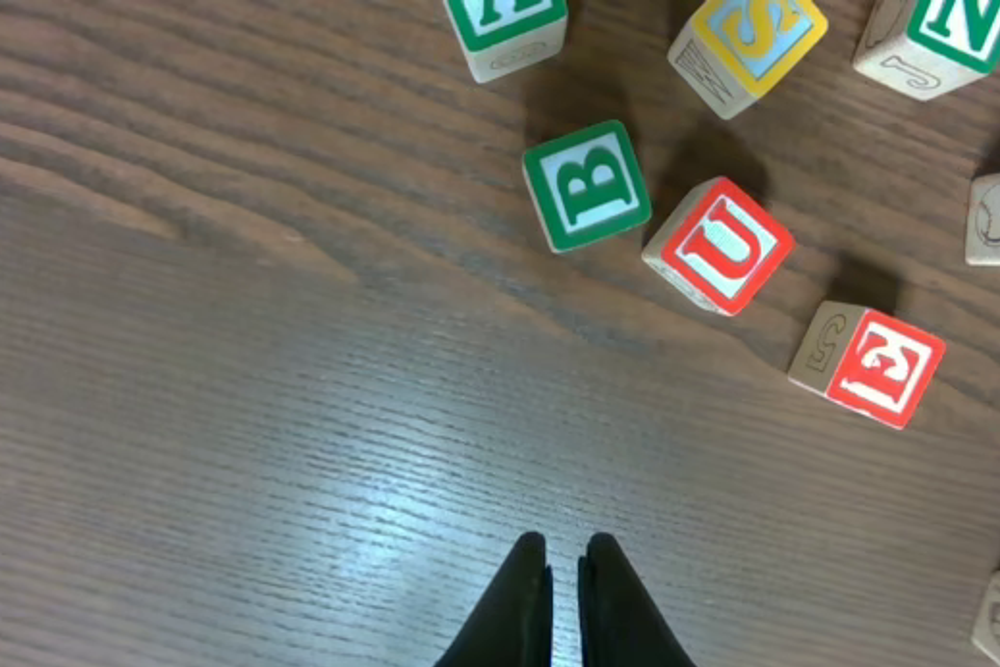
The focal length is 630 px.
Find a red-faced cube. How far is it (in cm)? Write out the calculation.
Location: (721, 243)
Endpoints: (683, 290), (755, 203)
Apparent span = sqrt((755 - 683)^2 + (290 - 203)^2) = 113 px
True span ≈ 3.2 cm
Distance = focal length * true span / apparent span = 630 * 3.2 / 113 = 17.8 cm
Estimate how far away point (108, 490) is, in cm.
21.2
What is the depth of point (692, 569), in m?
0.23
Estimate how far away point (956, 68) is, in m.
0.18
